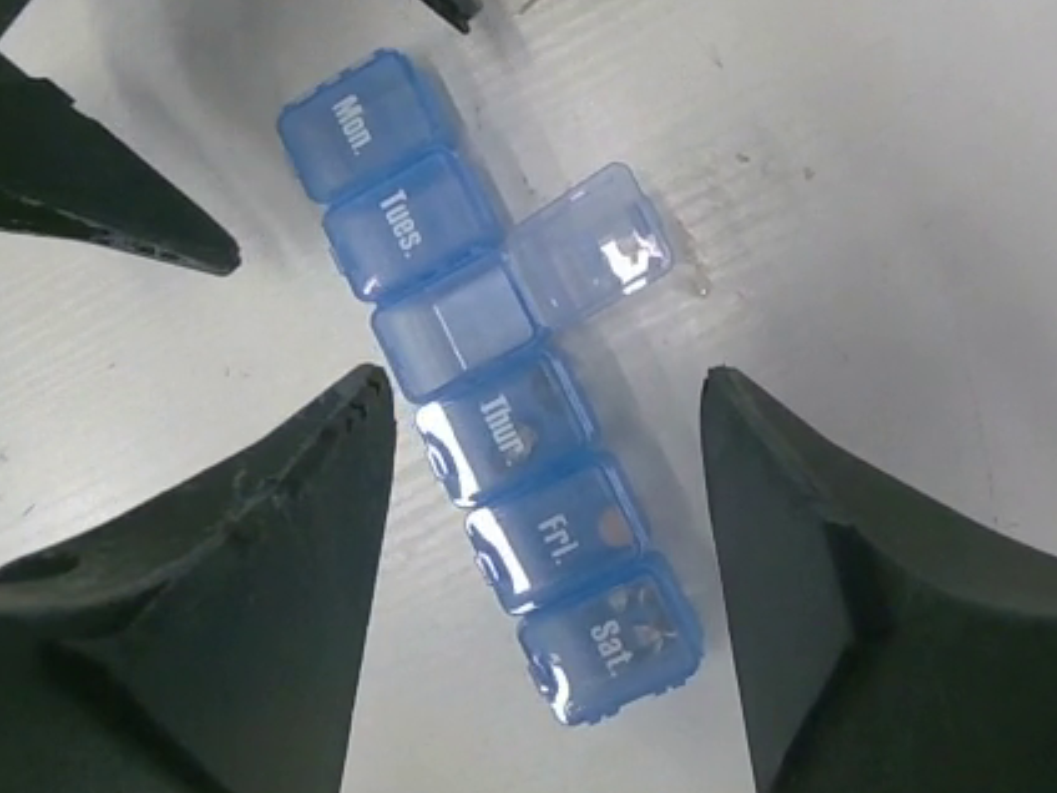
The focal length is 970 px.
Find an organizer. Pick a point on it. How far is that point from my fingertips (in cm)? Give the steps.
Where the fingertips would meet: at (547, 389), depth ≈ 14.9 cm
Organizer: at (472, 293), depth ≈ 24.1 cm
Forward = object depth - fingertip depth = 24.1 - 14.9 = 9.2 cm
Right of the fingertips ≈ -2.0 cm
Down from the fingertips ≈ -1.3 cm
Total distance = √(forward² + right² + down²) = √(9.2² + (-2.0)² + (-1.3)²) = 9.5 cm
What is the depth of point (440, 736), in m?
0.259
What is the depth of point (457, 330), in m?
0.241
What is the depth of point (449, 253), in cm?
24.1
